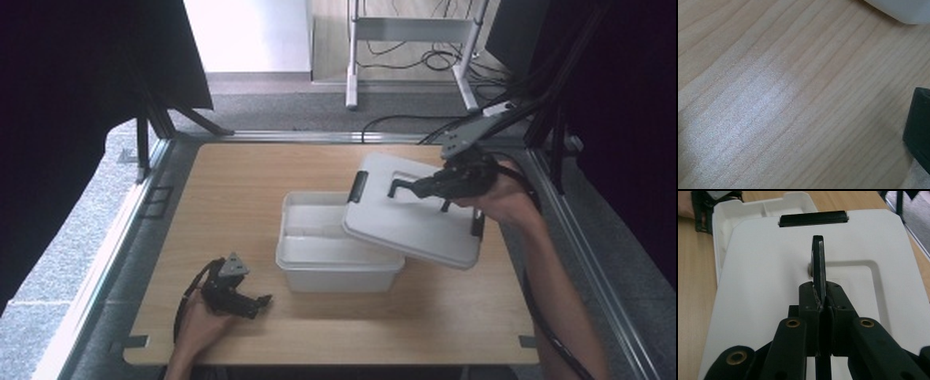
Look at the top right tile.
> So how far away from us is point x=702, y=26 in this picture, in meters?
0.113 m
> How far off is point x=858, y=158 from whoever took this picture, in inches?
3.9 in
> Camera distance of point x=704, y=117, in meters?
0.095 m
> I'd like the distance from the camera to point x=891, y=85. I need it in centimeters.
11.5 cm
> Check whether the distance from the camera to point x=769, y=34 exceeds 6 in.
no
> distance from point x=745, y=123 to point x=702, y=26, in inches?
2.1 in
